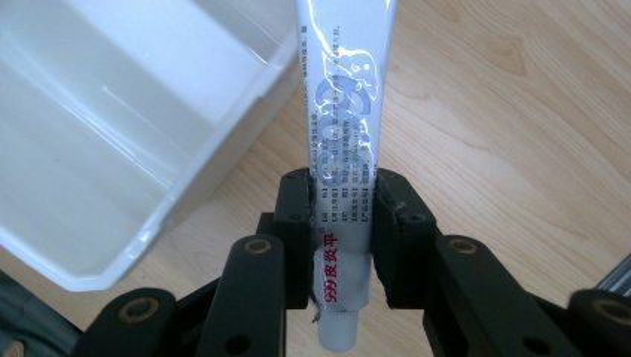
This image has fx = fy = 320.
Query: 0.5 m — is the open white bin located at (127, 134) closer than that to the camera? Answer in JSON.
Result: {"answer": true}
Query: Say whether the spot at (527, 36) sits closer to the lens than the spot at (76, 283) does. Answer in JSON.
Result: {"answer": false}
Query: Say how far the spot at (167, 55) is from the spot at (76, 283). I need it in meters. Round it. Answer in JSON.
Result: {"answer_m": 0.18}
